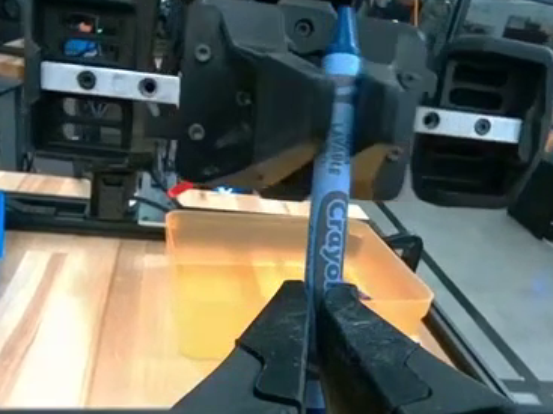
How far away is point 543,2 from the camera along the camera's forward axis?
166.06 inches

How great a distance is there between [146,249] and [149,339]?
17.2 cm

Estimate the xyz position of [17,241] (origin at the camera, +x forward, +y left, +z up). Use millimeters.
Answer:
(568, 303, -41)

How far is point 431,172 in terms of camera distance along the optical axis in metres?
0.194

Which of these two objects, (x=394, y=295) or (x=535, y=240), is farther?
(x=535, y=240)

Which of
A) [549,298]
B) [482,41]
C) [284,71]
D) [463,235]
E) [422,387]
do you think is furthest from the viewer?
[463,235]

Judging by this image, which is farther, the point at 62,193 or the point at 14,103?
the point at 14,103

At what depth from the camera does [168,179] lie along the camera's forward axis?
29.15 inches

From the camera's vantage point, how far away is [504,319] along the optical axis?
2278mm

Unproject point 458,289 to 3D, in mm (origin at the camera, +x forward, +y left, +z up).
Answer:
(2471, -923, -420)

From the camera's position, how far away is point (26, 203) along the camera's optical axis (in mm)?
614

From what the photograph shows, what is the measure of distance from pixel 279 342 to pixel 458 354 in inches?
18.92

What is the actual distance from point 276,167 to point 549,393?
2.109 m

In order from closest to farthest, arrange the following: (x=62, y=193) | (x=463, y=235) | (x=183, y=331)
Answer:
(x=183, y=331) → (x=62, y=193) → (x=463, y=235)

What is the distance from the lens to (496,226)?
3.402 m

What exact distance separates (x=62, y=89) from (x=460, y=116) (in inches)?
5.44

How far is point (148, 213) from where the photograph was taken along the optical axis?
25.93 inches

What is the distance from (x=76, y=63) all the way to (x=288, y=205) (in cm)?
65.8

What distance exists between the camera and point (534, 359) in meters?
2.020

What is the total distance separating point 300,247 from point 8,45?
1.344 m

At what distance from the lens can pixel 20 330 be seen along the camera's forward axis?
1.418ft

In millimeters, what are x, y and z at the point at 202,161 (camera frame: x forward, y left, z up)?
(156, 23, 14)
